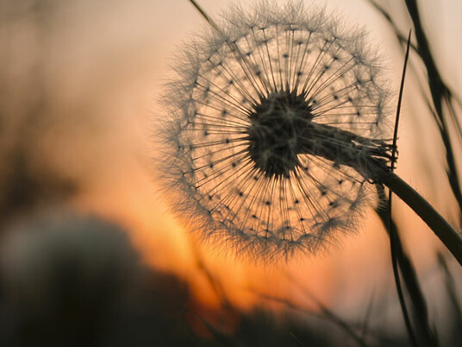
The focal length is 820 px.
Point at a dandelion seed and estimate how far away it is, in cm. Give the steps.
Location: (274, 129)
Edge pixels: (251, 253), (300, 2)
Span in pixels = √((300 − 251)² + (253 − 2)²) = 256 px
True span ≈ 4.6 cm
Distance = focal length × true span ÷ span in pixels = 820 × 4.6 ÷ 256 = 14.7 cm
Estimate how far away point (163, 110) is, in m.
0.155
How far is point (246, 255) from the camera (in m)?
0.142
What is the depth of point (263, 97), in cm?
14.5
